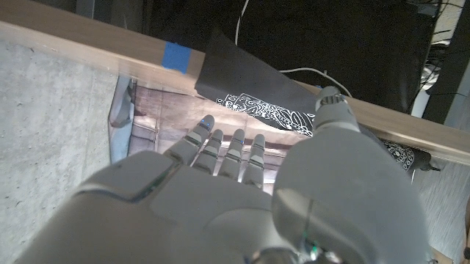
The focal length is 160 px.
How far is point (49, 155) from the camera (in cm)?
53.0
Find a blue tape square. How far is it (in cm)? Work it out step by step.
Position in the image: (177, 56)
Edge pixels: (163, 55), (189, 60)
Apparent size = sqrt((189 - 163)^2 + (60 - 55)^2) = 26 px
True size: about 2.5 cm
Depth = focal length * true size / apparent size = 160 * 2.5 / 26 = 15.4 cm
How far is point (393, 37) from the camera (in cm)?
88.3
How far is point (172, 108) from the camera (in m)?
0.88
